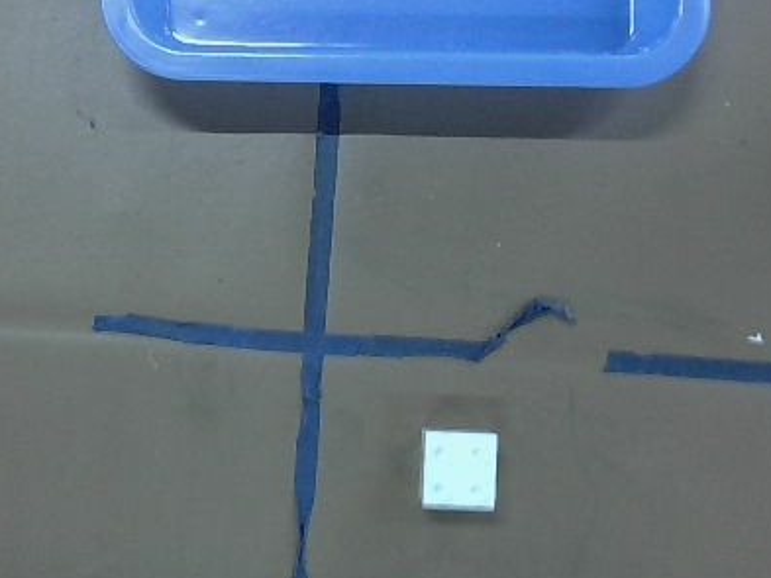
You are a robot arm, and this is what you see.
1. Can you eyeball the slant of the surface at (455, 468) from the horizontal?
4 degrees.
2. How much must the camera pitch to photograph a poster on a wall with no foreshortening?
84 degrees.
